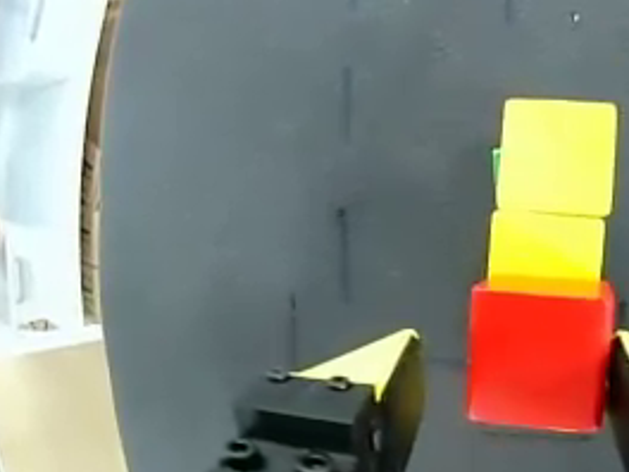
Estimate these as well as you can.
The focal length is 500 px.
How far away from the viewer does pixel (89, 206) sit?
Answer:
The depth is 1.468 m.
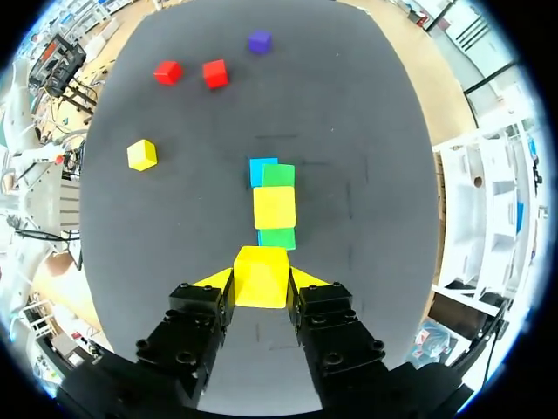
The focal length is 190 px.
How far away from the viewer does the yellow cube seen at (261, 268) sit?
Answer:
The depth is 0.095 m.
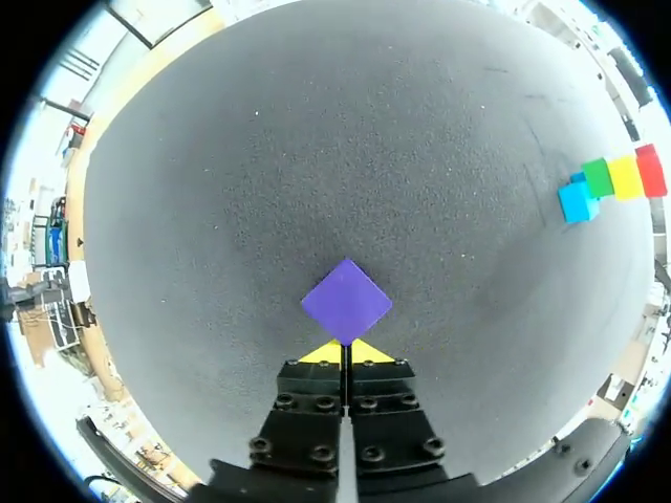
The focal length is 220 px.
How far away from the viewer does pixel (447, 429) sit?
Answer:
The depth is 0.126 m.
